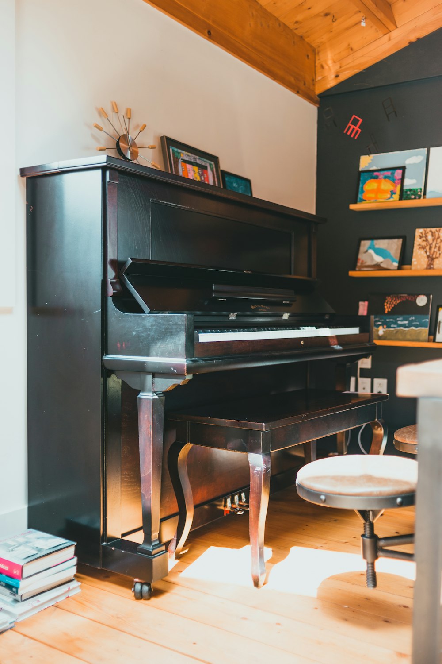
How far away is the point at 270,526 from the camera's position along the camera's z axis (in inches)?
107

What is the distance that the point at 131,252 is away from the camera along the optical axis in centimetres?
218

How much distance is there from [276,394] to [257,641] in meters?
1.34

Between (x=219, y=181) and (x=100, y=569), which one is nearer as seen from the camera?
(x=100, y=569)

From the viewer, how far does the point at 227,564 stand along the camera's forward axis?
2.28 metres

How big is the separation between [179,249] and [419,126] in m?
2.25

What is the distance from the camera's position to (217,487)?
2617 mm

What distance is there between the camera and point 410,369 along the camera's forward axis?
1.09m

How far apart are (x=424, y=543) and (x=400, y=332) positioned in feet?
9.44

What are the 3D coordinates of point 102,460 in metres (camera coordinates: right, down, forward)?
(-0.41, 0.44, 2.05)

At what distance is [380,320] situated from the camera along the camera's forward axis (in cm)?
393

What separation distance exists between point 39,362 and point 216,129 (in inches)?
68.6

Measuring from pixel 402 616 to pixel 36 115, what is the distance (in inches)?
85.0

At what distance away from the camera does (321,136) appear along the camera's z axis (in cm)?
429

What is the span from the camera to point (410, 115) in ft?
12.8

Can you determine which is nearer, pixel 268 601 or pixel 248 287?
pixel 268 601

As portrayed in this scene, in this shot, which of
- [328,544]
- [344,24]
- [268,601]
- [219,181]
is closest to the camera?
[268,601]

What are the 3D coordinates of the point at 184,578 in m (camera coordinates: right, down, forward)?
(-0.13, 0.88, 2.15)

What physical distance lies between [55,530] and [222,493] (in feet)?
2.48

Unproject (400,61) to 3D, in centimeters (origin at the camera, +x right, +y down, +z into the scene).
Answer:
(116, -175, 389)

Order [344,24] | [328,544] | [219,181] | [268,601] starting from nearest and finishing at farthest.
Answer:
[268,601] < [328,544] < [219,181] < [344,24]

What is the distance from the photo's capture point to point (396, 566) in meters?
2.30
